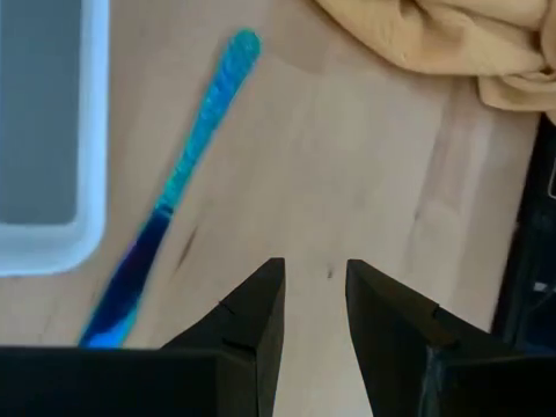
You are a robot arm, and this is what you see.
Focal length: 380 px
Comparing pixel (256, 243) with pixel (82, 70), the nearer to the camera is pixel (82, 70).
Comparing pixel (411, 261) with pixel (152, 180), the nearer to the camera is pixel (152, 180).
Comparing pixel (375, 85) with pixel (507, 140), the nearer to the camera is pixel (375, 85).
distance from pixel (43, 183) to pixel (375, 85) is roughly 20.8 centimeters
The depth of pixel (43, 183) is 18.3 centimeters.
